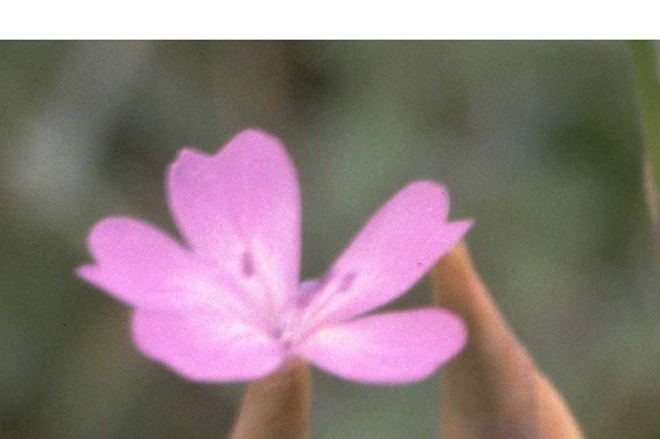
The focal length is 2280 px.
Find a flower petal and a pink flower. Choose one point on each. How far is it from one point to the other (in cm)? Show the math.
Flower petal: at (242, 209), depth: about 6.9 cm
Pink flower: at (261, 283), depth: about 6.7 cm
Gap in the image plane: about 0.2 cm
Depth gap = 6.9 - 6.7 = 0.2 cm
Distance = sqrt(gap in the image plane^2 + depth gap^2) = sqrt(0.2^2 + 0.2^2) = 0.3 cm
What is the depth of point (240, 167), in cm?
6.9
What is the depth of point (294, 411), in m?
0.065
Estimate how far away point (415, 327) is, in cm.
6.1
